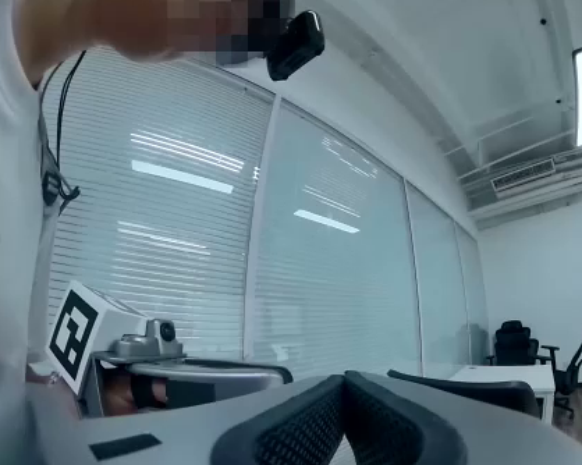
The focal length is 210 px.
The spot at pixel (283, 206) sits 0.94 m from the camera.
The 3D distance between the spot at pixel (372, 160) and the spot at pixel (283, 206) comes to 0.86 m.
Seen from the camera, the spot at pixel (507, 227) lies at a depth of 2.25 m.
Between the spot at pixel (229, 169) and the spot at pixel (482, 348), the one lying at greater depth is the spot at pixel (482, 348).
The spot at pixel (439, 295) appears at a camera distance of 1.38 m.
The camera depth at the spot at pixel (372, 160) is 1.41 m.
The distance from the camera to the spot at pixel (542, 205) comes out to 1.83 m.
